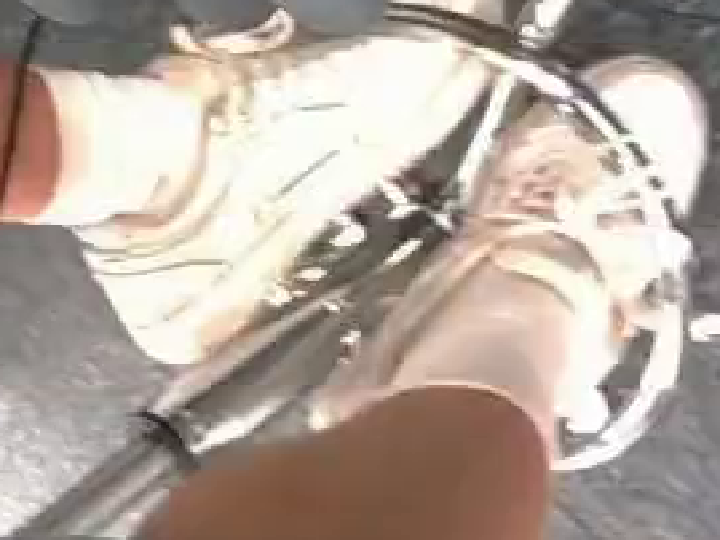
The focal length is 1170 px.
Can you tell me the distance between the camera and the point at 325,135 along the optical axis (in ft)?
2.228

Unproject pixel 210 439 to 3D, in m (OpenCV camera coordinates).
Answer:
(-0.079, 0.090, 0.611)

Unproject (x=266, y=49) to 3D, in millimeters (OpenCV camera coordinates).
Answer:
(-56, -129, 689)

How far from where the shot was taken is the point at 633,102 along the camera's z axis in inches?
27.76

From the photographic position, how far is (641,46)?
0.778 metres

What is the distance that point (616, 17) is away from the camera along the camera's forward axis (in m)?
0.757

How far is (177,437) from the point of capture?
1.979 feet

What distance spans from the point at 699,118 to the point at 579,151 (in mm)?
97

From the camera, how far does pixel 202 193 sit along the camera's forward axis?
64.9 centimetres

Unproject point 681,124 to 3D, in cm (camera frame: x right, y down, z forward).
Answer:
(17.2, -8.1, 71.6)

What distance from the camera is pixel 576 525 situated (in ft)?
3.573

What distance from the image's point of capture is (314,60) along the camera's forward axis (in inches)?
26.85

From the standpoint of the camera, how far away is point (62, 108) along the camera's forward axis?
59.1 centimetres
